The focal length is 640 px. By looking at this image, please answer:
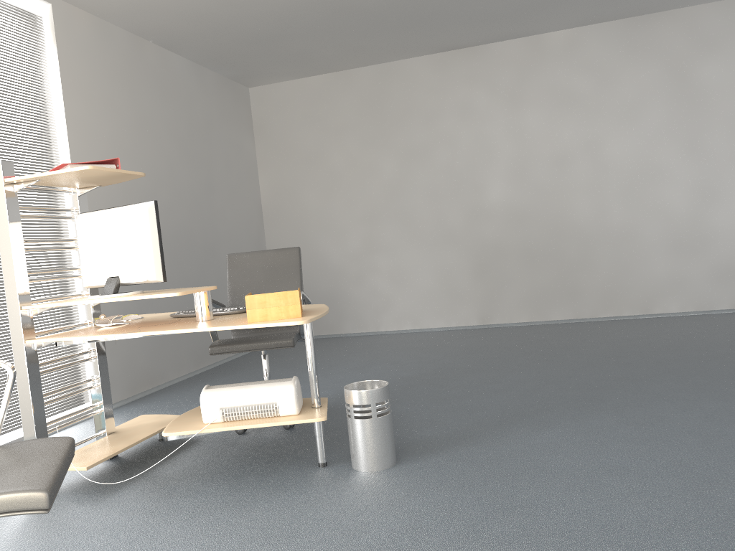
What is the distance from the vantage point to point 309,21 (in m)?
5.52

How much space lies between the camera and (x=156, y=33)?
17.8ft

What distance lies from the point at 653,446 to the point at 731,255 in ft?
13.8

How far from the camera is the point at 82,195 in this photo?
11.1 feet

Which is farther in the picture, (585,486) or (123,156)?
(123,156)

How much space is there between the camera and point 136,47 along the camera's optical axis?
17.7 ft

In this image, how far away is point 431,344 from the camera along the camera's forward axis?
20.1 ft

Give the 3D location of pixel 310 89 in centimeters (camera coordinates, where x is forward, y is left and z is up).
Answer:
(725, 65, 212)

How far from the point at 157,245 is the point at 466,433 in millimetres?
1774

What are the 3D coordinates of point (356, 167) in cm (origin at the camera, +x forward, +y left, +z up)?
(717, 13, 122)

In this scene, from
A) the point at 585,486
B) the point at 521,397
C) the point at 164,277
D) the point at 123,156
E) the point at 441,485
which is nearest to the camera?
the point at 585,486

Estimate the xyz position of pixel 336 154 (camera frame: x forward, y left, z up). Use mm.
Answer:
(7222, 346, 1372)

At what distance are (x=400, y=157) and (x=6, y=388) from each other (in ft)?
18.5

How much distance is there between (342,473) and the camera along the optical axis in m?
2.85

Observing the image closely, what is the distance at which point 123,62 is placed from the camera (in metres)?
5.22

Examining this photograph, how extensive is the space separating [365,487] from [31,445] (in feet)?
4.43

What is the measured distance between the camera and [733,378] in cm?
378

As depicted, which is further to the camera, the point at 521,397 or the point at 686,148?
the point at 686,148

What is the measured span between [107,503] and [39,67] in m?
3.15

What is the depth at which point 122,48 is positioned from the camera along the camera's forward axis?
17.1 ft

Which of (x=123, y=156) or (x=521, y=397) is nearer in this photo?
(x=521, y=397)

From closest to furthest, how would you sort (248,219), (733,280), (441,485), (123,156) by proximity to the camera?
(441,485), (123,156), (733,280), (248,219)

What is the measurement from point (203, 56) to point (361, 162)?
2.01m
